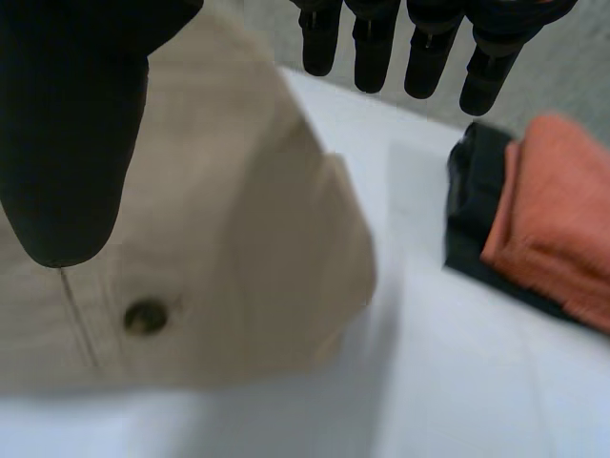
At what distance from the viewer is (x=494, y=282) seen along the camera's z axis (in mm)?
318

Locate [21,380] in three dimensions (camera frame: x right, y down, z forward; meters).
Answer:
(-0.134, 0.074, 0.178)

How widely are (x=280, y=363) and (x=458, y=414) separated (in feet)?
0.372

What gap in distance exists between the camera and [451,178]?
0.461 meters

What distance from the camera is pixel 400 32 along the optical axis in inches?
25.69

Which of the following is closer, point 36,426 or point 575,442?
point 36,426

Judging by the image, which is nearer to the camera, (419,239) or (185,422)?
(185,422)

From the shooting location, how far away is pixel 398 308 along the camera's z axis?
0.278 meters

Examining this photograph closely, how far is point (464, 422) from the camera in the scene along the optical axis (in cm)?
22.3

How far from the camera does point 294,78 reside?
27.22 inches

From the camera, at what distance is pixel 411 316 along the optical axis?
0.274 metres

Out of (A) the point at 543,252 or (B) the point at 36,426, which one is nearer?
(B) the point at 36,426

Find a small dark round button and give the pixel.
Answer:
(146, 316)

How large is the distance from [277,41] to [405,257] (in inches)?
21.88

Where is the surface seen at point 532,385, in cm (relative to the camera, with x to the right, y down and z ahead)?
(15.7, 10.9, 25.3)

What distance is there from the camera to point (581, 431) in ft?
0.791

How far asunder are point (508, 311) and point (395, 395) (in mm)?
139

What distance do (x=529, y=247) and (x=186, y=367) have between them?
26.8 cm
